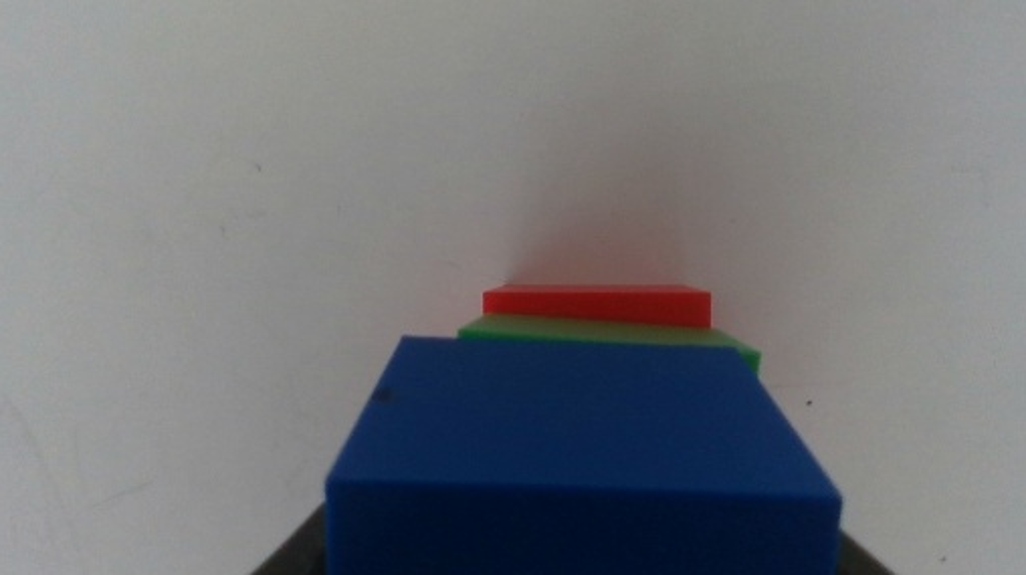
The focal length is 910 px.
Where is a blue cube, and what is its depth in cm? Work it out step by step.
Location: (578, 497)
Opposite edges: (326, 507), (841, 507)
Apparent span = 841 − 326 = 515 px
Actual span ≈ 5.5 cm
Distance = focal length × actual span ÷ apparent span = 910 × 5.5 ÷ 515 = 9.7 cm
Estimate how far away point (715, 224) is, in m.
0.243
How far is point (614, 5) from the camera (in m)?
0.238
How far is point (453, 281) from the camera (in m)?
0.245
